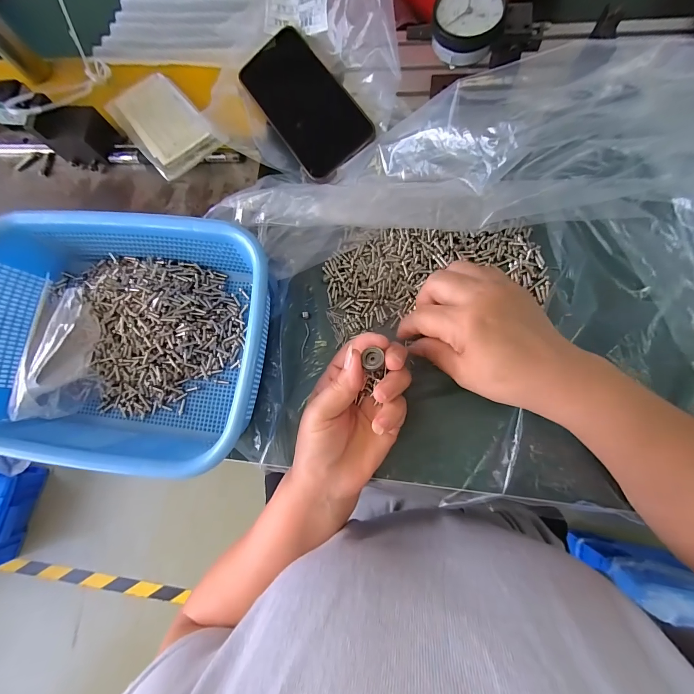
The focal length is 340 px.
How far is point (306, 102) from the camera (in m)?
0.330
